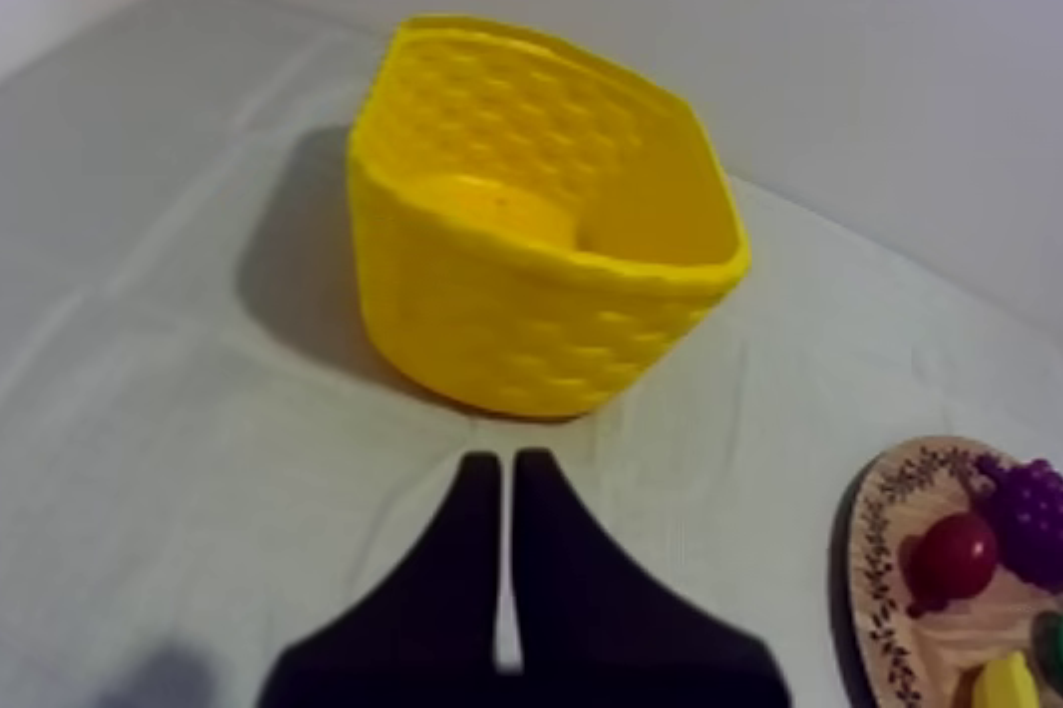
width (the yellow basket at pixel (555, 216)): 7 in.
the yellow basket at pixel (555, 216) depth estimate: 21 in.
